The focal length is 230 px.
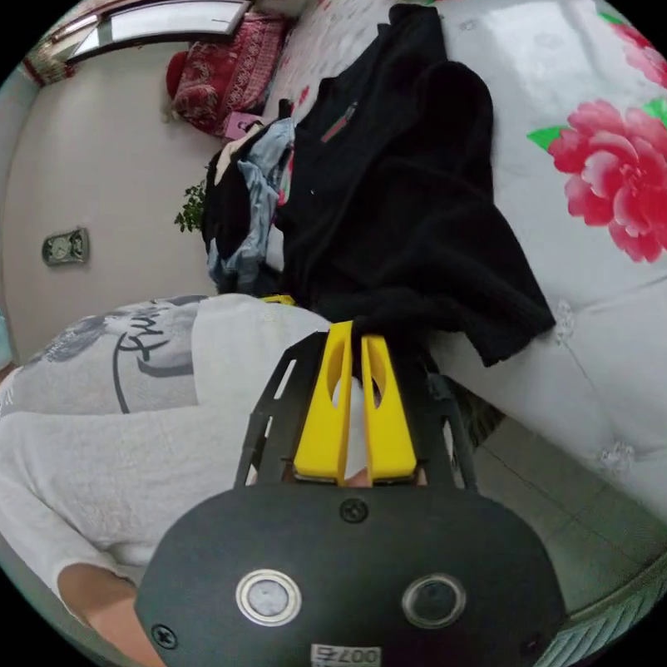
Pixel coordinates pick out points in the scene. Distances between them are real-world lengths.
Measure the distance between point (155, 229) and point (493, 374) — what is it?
2702 mm

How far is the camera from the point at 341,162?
370mm

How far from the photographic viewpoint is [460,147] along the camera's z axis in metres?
0.19

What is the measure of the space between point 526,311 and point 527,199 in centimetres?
11.4

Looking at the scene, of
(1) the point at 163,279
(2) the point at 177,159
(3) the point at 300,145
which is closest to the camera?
(3) the point at 300,145

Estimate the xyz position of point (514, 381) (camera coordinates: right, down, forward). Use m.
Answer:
(0.167, 0.045, 0.175)

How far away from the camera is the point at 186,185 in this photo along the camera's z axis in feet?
5.68

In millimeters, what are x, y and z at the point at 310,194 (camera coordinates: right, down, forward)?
(-55, -317, 477)

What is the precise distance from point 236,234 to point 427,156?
0.96m

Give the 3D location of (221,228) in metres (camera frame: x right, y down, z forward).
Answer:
(-0.558, -0.516, 1.017)

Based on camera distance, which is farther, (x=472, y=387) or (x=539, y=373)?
(x=472, y=387)

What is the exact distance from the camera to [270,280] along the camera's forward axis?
115.7 centimetres

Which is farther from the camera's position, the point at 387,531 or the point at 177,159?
the point at 177,159

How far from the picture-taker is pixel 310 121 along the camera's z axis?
494mm

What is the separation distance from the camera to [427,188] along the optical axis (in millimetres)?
235

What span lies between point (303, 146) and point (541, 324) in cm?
67.6

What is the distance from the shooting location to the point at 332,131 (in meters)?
0.40

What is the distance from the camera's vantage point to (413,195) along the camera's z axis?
0.26 m

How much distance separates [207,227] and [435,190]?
139.0 centimetres

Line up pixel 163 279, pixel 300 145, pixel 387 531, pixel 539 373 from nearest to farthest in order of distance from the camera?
1. pixel 387 531
2. pixel 539 373
3. pixel 300 145
4. pixel 163 279

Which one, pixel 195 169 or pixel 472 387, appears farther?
pixel 195 169

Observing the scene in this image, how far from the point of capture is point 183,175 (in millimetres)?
1669

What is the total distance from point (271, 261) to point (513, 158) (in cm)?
84.4
